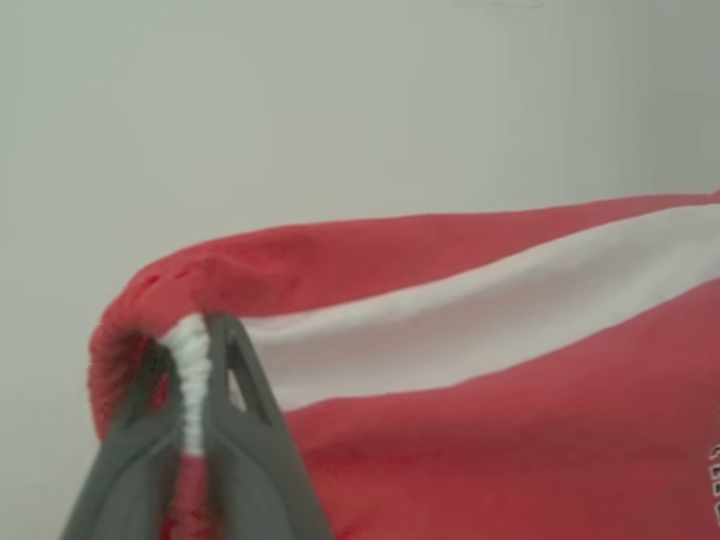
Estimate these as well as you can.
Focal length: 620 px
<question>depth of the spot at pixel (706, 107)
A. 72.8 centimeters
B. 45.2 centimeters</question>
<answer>A.</answer>
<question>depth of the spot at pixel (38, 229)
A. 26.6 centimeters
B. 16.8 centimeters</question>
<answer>A.</answer>
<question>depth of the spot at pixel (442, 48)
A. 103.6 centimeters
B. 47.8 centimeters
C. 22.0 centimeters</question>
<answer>B.</answer>
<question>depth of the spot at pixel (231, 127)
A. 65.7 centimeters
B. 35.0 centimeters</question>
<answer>B.</answer>
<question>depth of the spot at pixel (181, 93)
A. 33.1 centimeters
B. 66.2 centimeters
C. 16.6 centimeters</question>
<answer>A.</answer>
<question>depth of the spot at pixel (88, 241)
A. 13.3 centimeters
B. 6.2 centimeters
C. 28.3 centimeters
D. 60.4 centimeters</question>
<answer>C.</answer>
